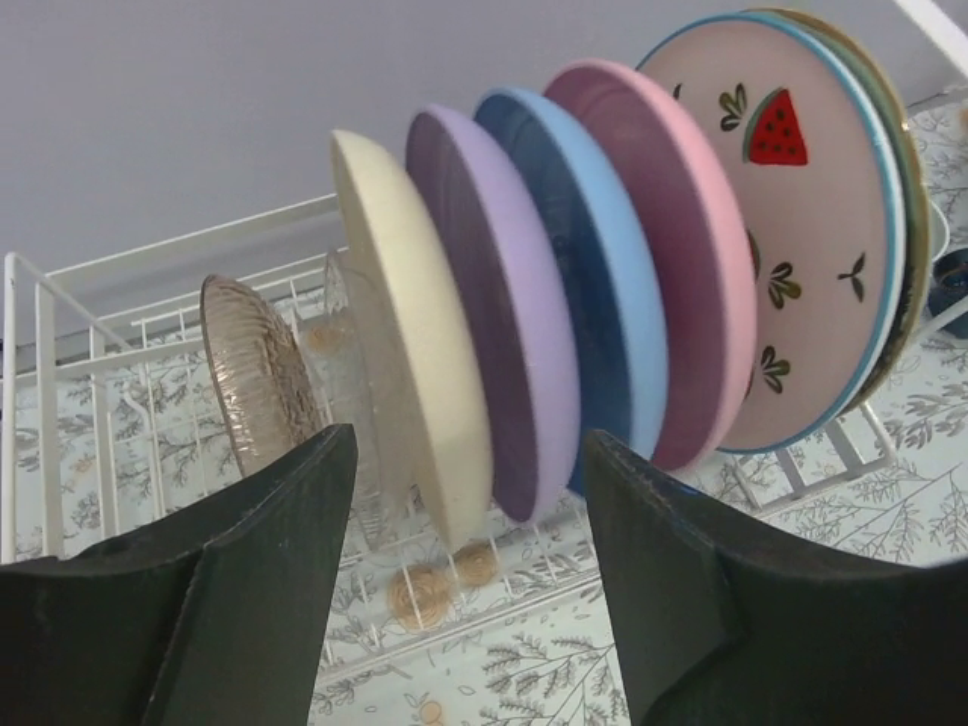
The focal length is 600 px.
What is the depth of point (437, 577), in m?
0.380
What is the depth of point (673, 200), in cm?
21.2
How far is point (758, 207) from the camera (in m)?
0.268
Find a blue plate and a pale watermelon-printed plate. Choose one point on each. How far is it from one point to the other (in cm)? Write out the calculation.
Blue plate: pixel (577, 189), depth ≈ 20.3 cm
Pale watermelon-printed plate: pixel (791, 124), depth ≈ 24.2 cm
Offset in the image plane ≈ 10.3 cm
Depth offset = 24.2 - 20.3 = 3.9 cm
Total distance = √(offset in the image plane² + depth offset²) = √(10.3² + 3.9²) = 11.0 cm
